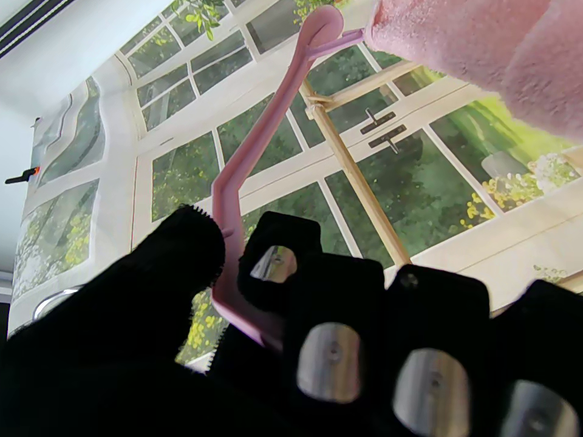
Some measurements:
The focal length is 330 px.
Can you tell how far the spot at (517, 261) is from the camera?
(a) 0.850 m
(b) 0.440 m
b
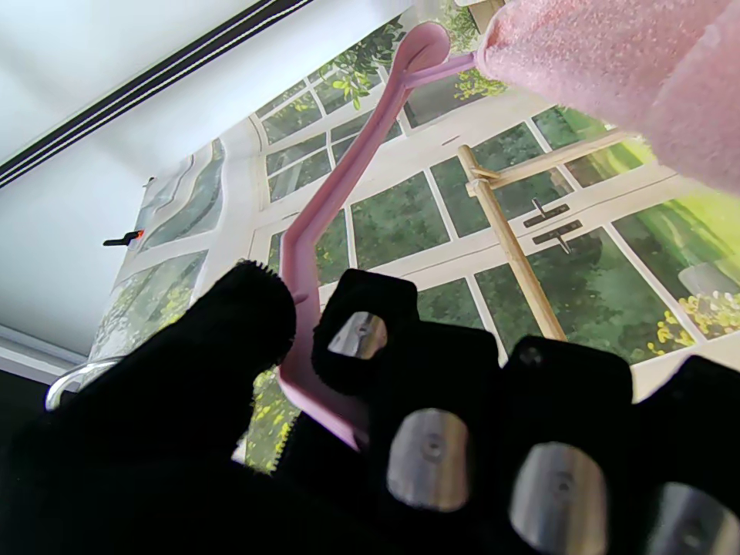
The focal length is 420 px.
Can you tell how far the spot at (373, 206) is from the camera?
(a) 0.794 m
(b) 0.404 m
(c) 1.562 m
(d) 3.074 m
a
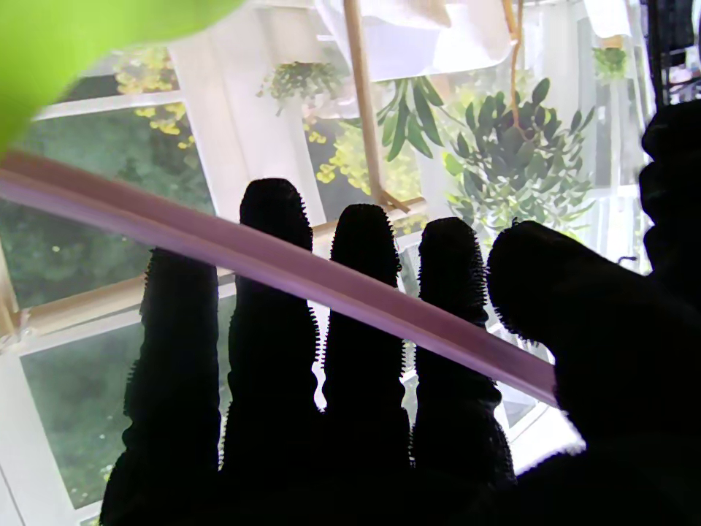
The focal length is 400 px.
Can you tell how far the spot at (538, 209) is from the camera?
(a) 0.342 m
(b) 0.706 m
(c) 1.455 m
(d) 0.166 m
b
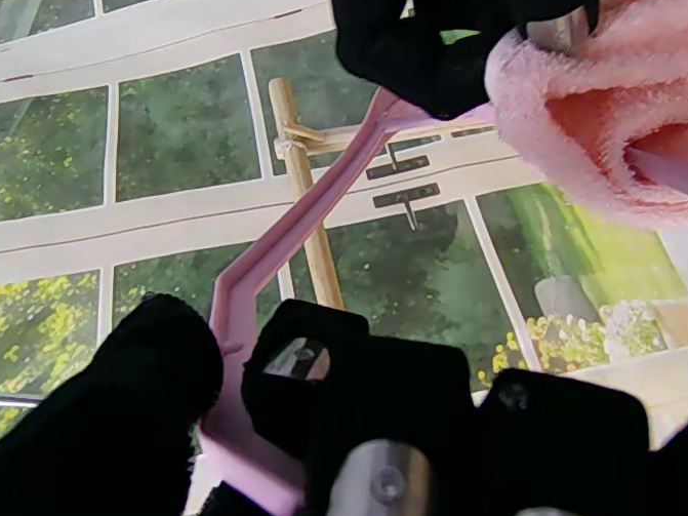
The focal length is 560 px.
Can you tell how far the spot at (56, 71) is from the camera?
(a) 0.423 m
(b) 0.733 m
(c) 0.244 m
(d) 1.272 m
b
